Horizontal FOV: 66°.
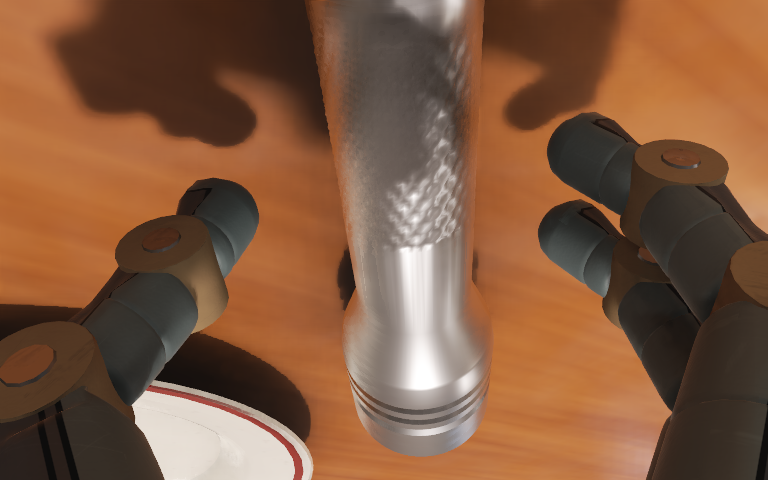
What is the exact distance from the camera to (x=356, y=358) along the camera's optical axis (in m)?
0.158

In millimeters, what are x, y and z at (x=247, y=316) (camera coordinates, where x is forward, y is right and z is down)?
(191, -44, 25)

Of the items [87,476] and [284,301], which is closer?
[87,476]

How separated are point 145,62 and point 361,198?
5.2cm

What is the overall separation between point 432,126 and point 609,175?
30 mm

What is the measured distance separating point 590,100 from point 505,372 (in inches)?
5.34

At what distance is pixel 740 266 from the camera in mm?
71

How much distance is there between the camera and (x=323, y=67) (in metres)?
0.100

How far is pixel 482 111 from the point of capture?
139mm

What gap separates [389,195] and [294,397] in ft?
0.490

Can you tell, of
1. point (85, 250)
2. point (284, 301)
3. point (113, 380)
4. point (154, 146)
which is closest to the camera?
point (113, 380)

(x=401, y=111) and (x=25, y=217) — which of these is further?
(x=25, y=217)

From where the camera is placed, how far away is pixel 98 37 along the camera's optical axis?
114 millimetres

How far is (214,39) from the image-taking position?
0.385ft

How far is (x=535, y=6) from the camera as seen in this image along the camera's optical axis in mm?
121

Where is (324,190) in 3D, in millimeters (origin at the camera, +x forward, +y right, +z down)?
(153, -15, -13)

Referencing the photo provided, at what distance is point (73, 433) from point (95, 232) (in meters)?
0.097

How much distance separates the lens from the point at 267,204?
154 millimetres

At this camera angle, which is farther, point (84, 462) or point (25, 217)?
point (25, 217)

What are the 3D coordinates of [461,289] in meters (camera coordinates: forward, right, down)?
(0.141, 0.019, 0.012)

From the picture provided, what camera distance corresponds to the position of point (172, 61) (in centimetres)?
12.0

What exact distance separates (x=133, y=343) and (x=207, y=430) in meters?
0.169

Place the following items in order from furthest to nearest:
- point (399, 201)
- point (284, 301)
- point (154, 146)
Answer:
point (284, 301) > point (154, 146) > point (399, 201)
